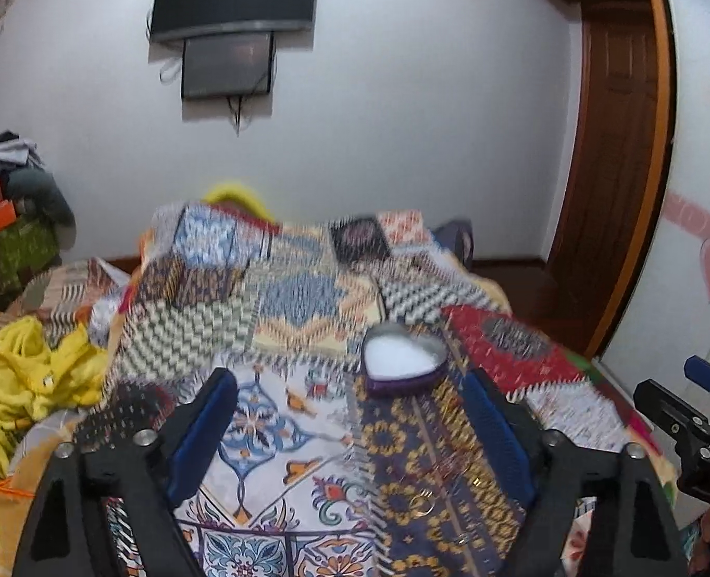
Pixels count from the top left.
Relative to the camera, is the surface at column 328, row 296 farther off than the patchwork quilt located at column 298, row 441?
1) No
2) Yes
2
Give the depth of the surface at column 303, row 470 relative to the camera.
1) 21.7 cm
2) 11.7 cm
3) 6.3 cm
1
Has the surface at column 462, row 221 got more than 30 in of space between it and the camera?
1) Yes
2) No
1
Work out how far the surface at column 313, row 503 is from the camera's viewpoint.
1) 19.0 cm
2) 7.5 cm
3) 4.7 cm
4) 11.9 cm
1
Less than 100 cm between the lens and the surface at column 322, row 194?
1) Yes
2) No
2
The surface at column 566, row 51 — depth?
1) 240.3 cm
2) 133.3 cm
2
